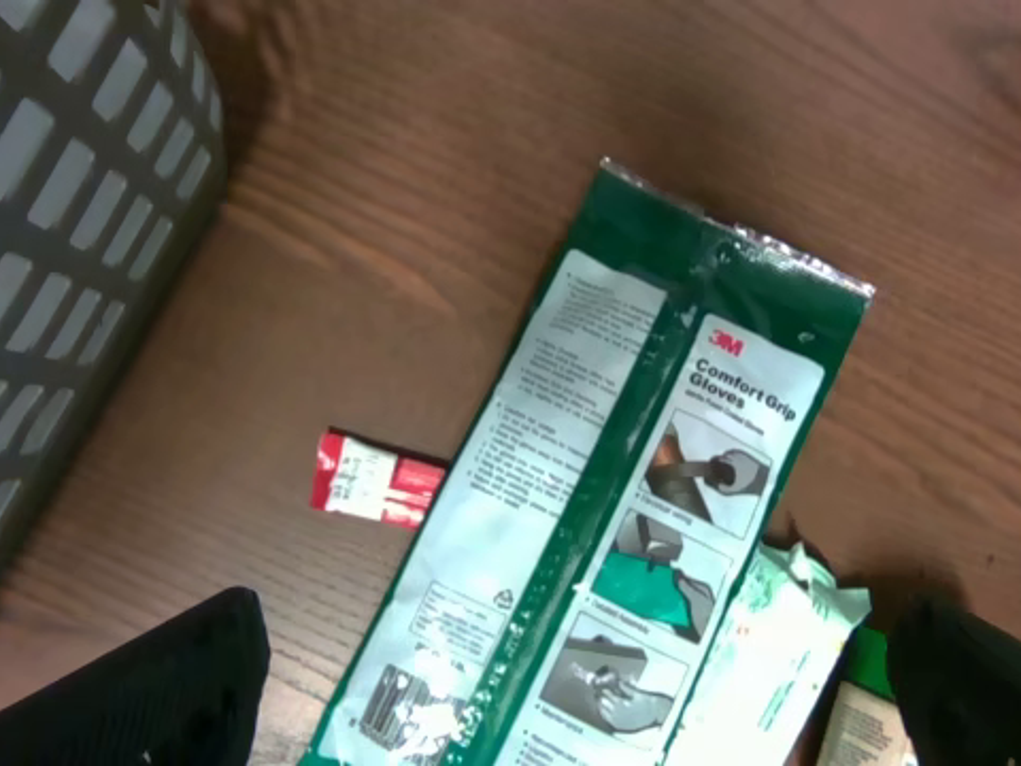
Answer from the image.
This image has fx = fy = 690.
**Question:** Is the small red packet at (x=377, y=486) too wide to grasp if the fingers open to 7 cm?
**Answer:** no

**Question:** From the small red packet at (x=377, y=486), in which camera directions and by how much does the green glove package at (x=528, y=662) lie? Left/right, up/down, forward/back please.
**Answer:** 6.8 cm right, 7.0 cm down, 2.0 cm back

